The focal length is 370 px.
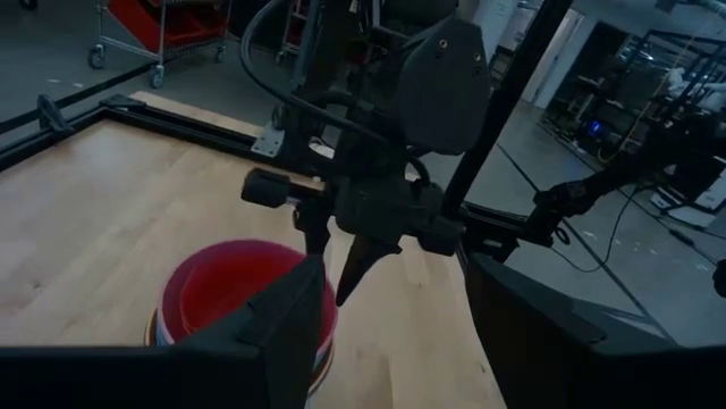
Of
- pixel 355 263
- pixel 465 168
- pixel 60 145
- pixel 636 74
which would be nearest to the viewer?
pixel 355 263

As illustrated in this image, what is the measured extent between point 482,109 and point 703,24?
6388 mm

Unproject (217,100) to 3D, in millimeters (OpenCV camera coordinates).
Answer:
(-1155, -836, 2846)

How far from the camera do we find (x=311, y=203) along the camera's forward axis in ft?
0.969

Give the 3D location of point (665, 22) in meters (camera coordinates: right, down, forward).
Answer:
(3.926, -2.434, 4.764)

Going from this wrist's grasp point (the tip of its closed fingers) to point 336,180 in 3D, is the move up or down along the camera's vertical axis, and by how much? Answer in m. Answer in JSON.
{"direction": "up", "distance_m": 0.041}

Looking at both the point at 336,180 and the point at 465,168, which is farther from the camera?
the point at 465,168

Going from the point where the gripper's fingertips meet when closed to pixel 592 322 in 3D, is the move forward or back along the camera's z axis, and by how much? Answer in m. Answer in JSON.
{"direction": "back", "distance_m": 0.044}

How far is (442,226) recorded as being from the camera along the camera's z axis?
309mm

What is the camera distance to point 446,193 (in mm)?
850

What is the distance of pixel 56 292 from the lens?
1.267ft

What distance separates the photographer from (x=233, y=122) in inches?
34.19

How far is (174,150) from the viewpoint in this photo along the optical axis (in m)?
0.690

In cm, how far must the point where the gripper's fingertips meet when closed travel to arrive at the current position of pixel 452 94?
14.8

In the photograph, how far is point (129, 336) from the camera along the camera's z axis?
37.3cm

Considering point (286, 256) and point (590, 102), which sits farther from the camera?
point (590, 102)

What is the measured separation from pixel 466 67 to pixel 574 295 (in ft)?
8.918

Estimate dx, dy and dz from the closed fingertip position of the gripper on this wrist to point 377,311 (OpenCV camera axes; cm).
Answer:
(0.6, 12.7, 41.0)

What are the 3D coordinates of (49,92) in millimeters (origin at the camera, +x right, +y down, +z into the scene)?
(-1856, -677, 2132)

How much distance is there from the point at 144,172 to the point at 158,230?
0.155 metres

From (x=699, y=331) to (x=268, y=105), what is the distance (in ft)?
12.048

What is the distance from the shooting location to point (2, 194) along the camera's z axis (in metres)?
0.472

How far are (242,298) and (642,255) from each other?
13.370 ft

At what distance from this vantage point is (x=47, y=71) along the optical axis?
2.332 m

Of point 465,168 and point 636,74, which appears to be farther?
point 636,74

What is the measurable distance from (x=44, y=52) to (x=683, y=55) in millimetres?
6478

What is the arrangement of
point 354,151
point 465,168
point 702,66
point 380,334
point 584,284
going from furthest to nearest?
point 702,66, point 584,284, point 465,168, point 380,334, point 354,151
